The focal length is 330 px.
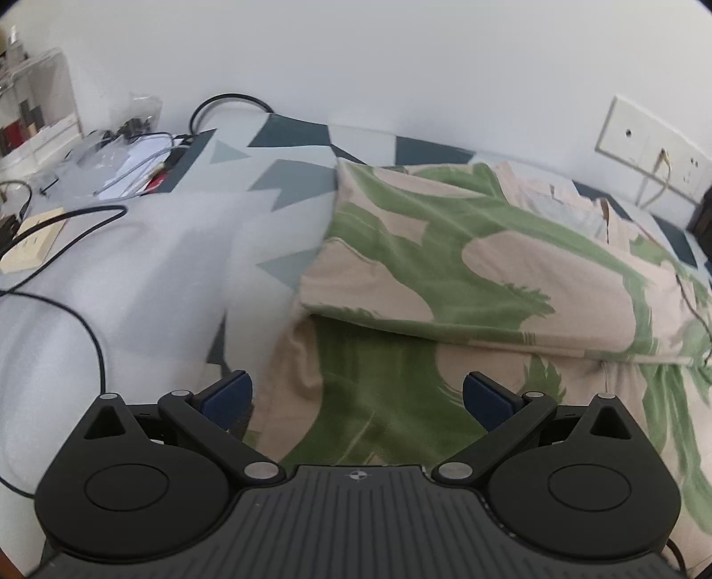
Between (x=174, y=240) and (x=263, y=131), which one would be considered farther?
(x=263, y=131)

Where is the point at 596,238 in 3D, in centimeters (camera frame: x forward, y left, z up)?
(30.3, -27.6, 6.6)

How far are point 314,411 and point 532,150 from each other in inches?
17.35

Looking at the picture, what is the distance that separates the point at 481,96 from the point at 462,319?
323mm

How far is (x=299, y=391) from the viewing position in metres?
0.179

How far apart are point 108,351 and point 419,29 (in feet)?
1.507

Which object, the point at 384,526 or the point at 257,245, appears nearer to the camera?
the point at 384,526

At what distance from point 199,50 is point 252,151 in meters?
0.201

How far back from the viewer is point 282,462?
15.5 centimetres

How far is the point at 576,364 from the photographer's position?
18.8cm

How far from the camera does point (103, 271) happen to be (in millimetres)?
238

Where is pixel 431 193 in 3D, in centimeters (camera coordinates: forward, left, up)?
(29.7, -7.1, 9.6)

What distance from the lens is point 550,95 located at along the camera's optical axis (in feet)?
1.058

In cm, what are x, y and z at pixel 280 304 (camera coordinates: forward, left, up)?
(22.4, 5.3, -0.7)

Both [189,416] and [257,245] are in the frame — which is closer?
[189,416]

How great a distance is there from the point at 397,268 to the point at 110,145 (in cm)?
49.3

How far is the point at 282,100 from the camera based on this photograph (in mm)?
397

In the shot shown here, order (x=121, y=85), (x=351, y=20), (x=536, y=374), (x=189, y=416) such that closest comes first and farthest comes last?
1. (x=189, y=416)
2. (x=536, y=374)
3. (x=351, y=20)
4. (x=121, y=85)

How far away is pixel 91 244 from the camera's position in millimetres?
257

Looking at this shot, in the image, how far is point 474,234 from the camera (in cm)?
26.6

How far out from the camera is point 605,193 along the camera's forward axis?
389 mm

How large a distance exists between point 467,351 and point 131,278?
0.882ft

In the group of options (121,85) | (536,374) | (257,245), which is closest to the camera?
(536,374)
